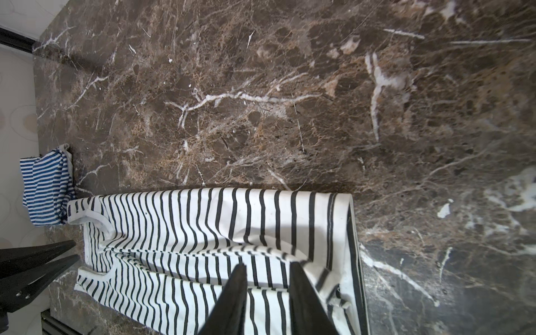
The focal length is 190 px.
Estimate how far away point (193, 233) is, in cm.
25.1
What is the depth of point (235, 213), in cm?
21.7
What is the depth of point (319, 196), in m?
0.17
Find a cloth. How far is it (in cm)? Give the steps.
Pixel: (47, 171)
Opposite edges: (45, 155), (51, 224)
Apparent size = √((51 − 45)² + (224 − 155)²) = 69 px
True size ≈ 14.6 cm
Distance = focal length × true size / apparent size = 190 × 14.6 / 69 = 40.2 cm
